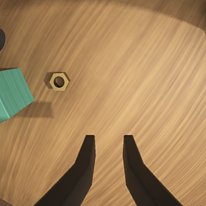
**As seen by the hand camera, should the hand move up or down to line up on the nut?**
up

**In this picture, how far from the camera is the nut, in cm? Roughly is fine. Digits only.**
15

**Is the tool tip left of the nut? True or false?**
False.

